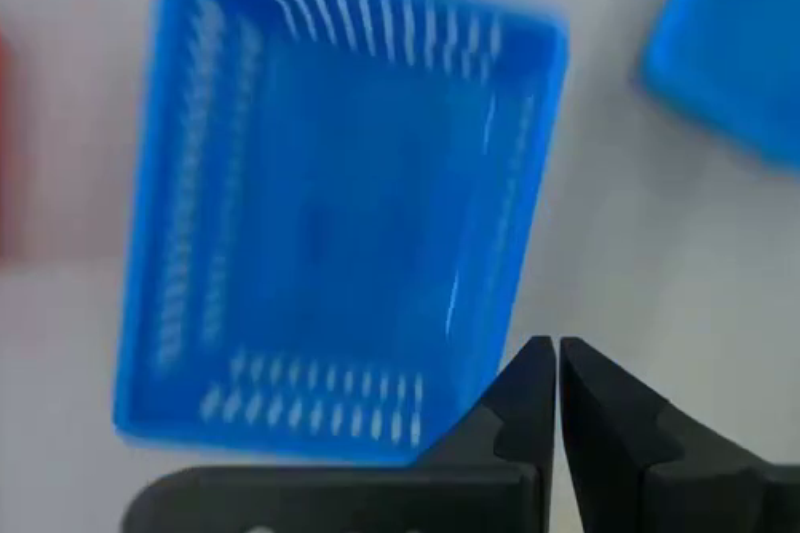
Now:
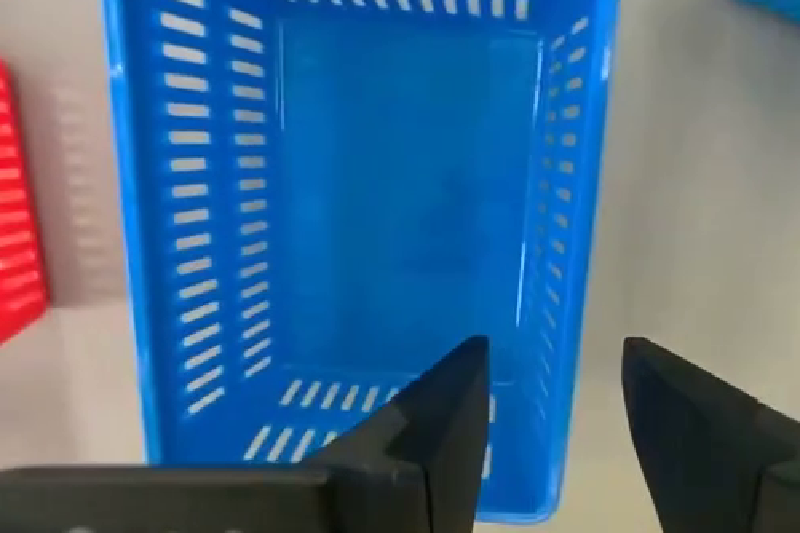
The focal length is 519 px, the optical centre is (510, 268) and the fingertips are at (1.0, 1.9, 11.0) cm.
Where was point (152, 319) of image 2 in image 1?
[143, 294]
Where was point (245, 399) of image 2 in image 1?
[197, 368]
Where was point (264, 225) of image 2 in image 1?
[232, 212]
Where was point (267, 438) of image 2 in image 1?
[218, 403]
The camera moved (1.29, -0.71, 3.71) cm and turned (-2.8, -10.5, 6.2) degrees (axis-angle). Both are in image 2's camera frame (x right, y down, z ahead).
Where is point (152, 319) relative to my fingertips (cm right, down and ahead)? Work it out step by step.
Same point in image 1: (143, 294)
Lens distortion: small
Corrected for the turn = (143, 294) rotated by (2.8, 10.5, -6.2) degrees = (274, 298)
Disparity in x = 274 − 152 = 122 px
Pixels from centre = 274 − 510 = -236 px
Depth = (focal length × move right − pixels from centre × move ahead) / disparity = (519 × 1.29 − (-236) × 3.71) / 122 = (669.51 − (-875.56)) / 122 = 1545.07 / 122 = 12.7 cm
Right of the camera = (x − centre x) × depth / focal length = (152 − 510) × 12.7 / 519 = -8.8 cm
Down from the camera = (y − centre y) × depth / focal length = (319 − 268) × 12.7 / 519 = 1.2 cm
Offset = (right, down, depth) − fingertips = (-8.8, 1.2, 12.7) − (1.0, 1.9, 11.0) = (-9.8, -0.7, 1.7) cm
Between the fingers? no
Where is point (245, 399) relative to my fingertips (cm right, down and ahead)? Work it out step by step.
Same point in image 1: (197, 368)
Lens distortion: small
Corrected for the turn = (197, 368) rotated by (2.8, 10.5, -6.2) degrees = (327, 360)
Disparity in x = 327 − 245 = 82 px
Pixels from centre = 327 − 510 = -183 px
Depth = (focal length × move right − pixels from centre × move ahead) / disparity = (519 × 1.29 − (-183) × 3.71) / 82 = (669.51 − (-678.93)) / 82 = 1348.44 / 82 = 16.4 cm
Right of the camera = (x − centre x) × depth / focal length = (245 − 510) × 16.4 / 519 = -8.4 cm
Down from the camera = (y − centre y) × depth / focal length = (399 − 268) × 16.4 / 519 = 4.1 cm
Offset = (right, down, depth) − fingertips = (-8.4, 4.1, 16.4) − (1.0, 1.9, 11.0) = (-9.4, 2.2, 5.4) cm
Between the fingers? no
